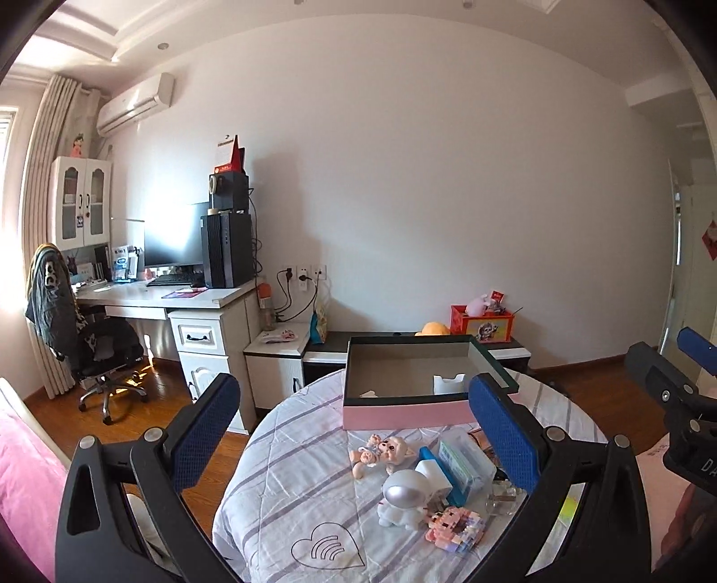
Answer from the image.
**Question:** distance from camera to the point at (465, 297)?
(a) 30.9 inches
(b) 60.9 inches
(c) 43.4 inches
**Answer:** b

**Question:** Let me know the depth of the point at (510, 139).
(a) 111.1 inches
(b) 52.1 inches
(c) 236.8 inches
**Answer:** b

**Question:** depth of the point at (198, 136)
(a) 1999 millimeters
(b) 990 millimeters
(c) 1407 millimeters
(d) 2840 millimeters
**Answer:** c

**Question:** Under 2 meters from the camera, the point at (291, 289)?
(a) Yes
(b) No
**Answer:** a

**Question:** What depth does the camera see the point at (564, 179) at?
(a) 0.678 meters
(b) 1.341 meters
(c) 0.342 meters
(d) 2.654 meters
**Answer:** b

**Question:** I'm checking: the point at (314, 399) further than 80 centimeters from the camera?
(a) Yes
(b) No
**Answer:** b

